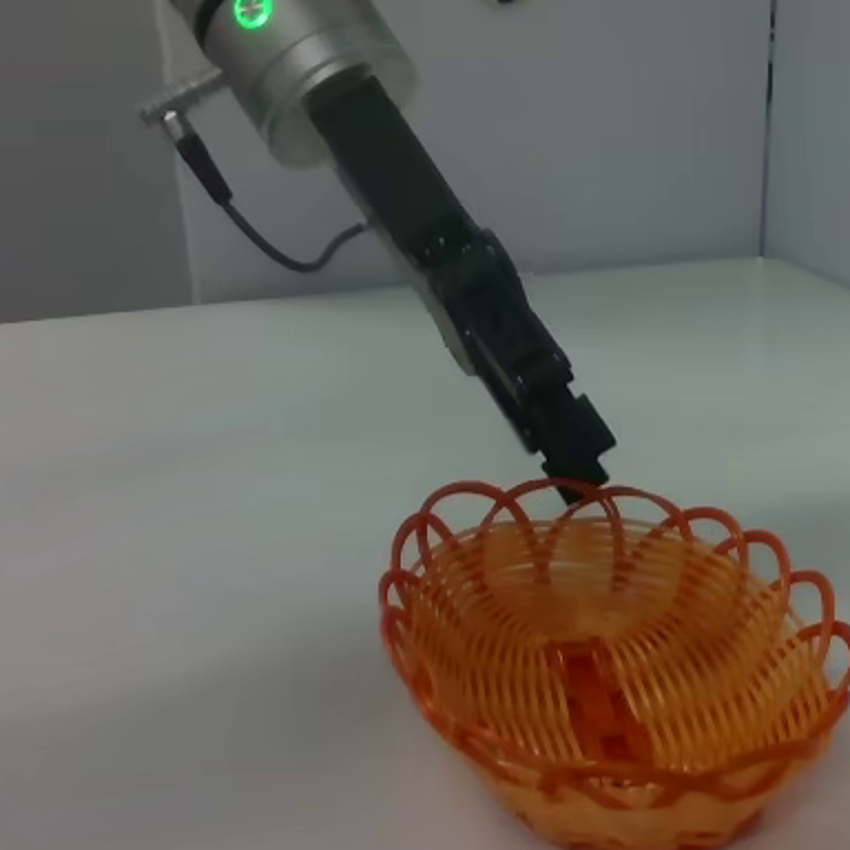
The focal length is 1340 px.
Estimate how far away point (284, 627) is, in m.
0.449
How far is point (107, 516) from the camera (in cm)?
53.1
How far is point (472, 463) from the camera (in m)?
0.587
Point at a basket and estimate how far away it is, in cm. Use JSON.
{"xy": [612, 662], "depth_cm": 41.4}
